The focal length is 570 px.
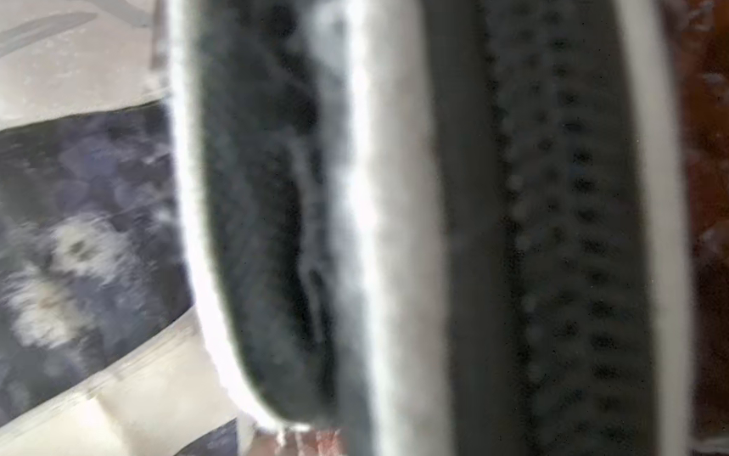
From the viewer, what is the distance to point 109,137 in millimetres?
363

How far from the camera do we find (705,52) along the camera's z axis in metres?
0.114

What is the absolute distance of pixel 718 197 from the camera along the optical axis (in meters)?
0.117

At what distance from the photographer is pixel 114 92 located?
0.692 metres

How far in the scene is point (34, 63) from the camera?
0.631m

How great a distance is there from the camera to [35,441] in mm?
303

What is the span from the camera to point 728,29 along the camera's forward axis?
109 mm

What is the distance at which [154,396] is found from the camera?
330 mm

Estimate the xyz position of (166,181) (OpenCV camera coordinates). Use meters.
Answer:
(-0.108, -0.026, 0.360)

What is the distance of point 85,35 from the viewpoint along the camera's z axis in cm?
61.8

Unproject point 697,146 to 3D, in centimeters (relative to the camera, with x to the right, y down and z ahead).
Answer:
(7.8, -1.8, 12.0)

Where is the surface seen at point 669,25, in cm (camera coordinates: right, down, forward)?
(7.1, -4.5, 12.1)
